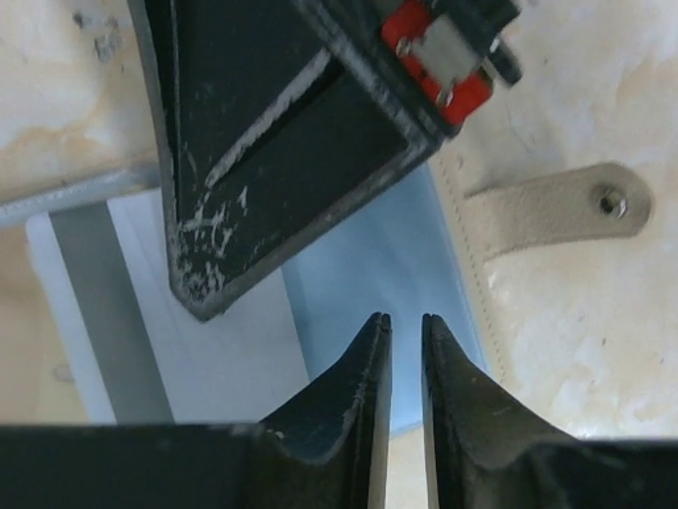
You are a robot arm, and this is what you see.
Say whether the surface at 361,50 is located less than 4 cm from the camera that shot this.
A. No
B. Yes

A

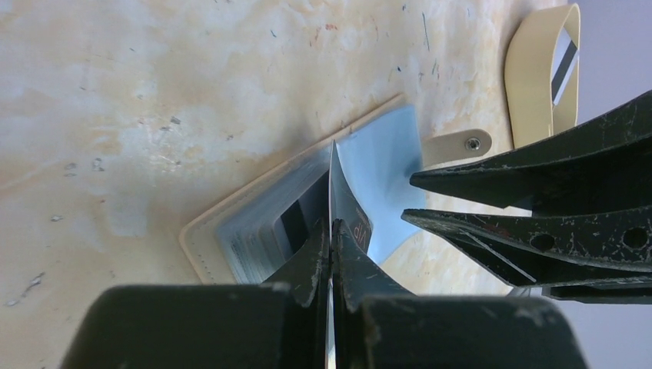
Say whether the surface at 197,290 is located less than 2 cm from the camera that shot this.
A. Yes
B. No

B

